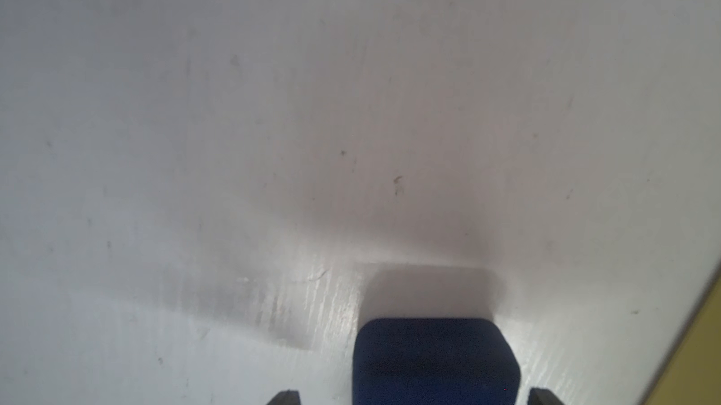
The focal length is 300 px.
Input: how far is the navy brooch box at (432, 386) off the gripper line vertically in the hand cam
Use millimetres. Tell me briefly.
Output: Just 12 millimeters up.
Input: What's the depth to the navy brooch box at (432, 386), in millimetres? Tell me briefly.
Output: Roughly 85 millimeters from the viewpoint.
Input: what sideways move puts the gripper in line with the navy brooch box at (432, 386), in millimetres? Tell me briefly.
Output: Approximately 9 millimeters to the right.
